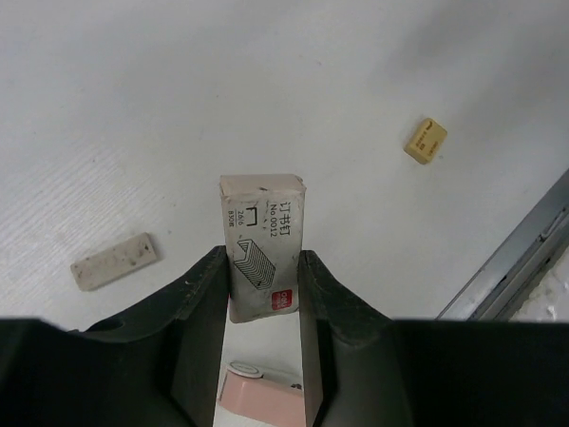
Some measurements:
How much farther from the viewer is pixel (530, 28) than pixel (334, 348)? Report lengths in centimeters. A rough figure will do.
29 centimeters.
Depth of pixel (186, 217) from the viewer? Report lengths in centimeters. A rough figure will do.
27 centimeters.
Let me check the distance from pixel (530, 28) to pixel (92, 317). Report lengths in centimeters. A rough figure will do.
46 centimeters.
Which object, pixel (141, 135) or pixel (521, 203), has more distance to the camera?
Pixel (521, 203).
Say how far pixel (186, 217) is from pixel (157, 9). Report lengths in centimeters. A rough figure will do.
16 centimeters.
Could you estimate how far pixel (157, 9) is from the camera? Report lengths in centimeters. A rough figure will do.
28 centimeters.
